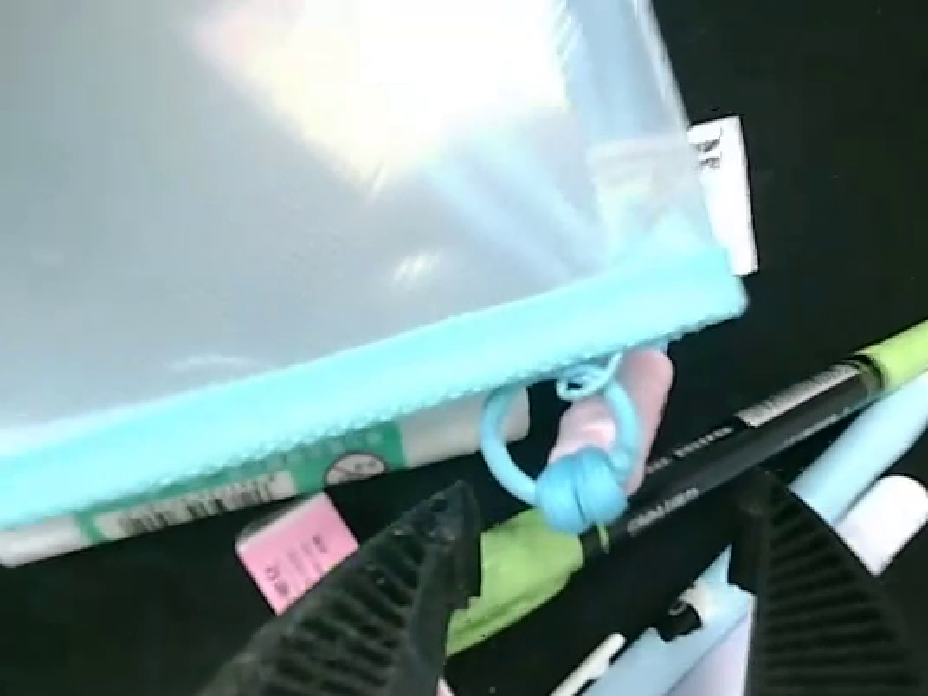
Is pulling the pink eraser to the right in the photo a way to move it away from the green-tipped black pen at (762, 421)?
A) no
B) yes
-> A) no
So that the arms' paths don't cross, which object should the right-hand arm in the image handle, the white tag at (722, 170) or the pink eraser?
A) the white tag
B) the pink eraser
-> A) the white tag
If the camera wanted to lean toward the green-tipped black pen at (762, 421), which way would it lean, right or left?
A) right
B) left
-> A) right
